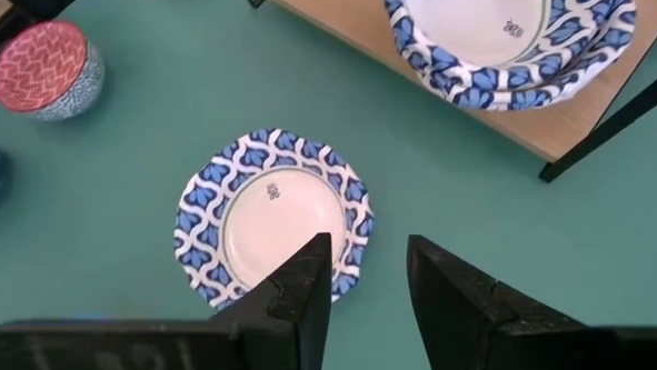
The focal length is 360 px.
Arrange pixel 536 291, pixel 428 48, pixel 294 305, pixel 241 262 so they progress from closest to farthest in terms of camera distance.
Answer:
pixel 294 305 → pixel 428 48 → pixel 536 291 → pixel 241 262

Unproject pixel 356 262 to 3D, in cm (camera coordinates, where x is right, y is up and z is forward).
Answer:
(2.4, -6.8, 31.7)

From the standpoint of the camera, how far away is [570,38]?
0.281 m

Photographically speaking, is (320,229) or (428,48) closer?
(428,48)

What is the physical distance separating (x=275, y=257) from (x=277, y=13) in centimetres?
30.3

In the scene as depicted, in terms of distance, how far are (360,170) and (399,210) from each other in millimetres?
59

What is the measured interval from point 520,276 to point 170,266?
34.8cm

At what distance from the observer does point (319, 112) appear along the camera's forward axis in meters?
0.411

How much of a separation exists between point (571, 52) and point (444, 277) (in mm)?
280

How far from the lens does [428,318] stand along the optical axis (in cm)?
9.1

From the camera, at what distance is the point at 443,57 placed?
0.266 meters

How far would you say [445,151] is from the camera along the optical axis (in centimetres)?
37.4

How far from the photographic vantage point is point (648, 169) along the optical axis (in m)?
0.330

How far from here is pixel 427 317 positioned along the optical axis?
0.299 ft

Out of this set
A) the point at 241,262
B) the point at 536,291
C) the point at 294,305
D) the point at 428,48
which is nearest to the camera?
the point at 294,305

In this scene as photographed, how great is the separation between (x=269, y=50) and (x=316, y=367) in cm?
42.0

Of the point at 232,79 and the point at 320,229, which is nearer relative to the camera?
the point at 320,229

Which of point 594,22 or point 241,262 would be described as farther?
point 241,262

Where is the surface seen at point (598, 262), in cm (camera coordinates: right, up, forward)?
(24.2, -7.0, 31.6)

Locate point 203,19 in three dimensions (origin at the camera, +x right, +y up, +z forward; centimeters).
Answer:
(-16.1, 21.5, 47.4)

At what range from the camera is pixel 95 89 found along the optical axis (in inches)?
17.04

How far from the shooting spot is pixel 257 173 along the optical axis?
1.266ft

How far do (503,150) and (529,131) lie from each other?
49 millimetres
